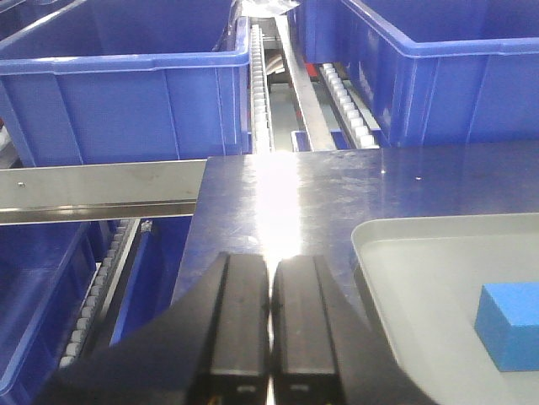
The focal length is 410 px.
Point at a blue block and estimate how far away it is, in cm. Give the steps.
Position in the image: (508, 314)
Edges: (506, 283), (506, 370)
Size in pixels = 370 - 283 = 87 px
True size: about 4.6 cm
Distance from the camera = focal length * true size / size in pixels = 410 * 4.6 / 87 = 21.7 cm
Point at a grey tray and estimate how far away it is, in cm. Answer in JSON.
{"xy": [425, 267], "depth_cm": 34.2}
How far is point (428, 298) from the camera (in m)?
0.310
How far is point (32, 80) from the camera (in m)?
0.519
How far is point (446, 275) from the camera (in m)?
0.332
